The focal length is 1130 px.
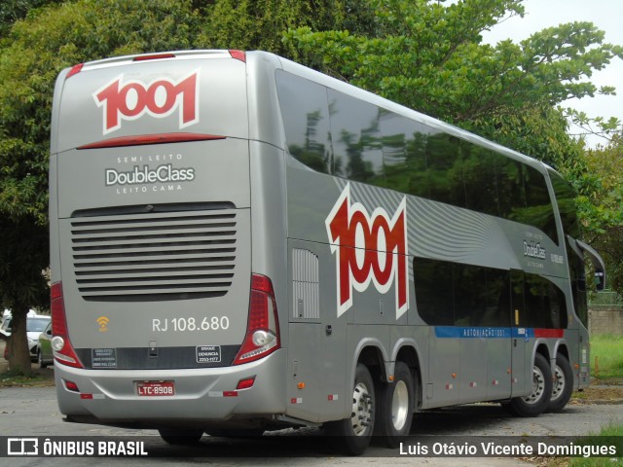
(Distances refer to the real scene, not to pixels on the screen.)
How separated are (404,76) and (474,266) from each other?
784 cm

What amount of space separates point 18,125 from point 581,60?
13.1 meters

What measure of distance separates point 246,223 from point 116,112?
1.87m

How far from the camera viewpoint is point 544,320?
1934 centimetres

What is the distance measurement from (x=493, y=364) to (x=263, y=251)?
692 centimetres

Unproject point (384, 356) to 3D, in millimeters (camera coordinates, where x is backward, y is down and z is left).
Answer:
(-13242, 1438, -858)

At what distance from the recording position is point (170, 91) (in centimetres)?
1145

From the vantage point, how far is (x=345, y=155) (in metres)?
12.8

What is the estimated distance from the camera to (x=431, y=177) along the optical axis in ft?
49.9

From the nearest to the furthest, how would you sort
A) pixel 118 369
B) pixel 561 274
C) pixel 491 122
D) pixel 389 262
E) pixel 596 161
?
pixel 118 369 → pixel 389 262 → pixel 561 274 → pixel 491 122 → pixel 596 161

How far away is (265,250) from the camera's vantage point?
1102cm

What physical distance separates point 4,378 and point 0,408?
9.57 m

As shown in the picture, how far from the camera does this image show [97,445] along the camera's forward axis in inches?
516

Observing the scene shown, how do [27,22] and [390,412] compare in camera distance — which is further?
[27,22]

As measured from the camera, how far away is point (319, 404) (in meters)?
11.6

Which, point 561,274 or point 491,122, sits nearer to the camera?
point 561,274

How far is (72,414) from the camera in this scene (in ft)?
38.3

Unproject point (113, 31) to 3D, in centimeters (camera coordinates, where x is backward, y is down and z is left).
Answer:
(-2812, -501, 491)

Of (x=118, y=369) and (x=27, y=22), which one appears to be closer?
(x=118, y=369)

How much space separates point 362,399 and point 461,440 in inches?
98.6

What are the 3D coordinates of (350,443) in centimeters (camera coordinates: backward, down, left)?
(-1240, 229, -43)

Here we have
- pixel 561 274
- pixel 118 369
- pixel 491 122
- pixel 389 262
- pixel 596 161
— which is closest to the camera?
pixel 118 369

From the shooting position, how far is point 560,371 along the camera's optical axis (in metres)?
20.0
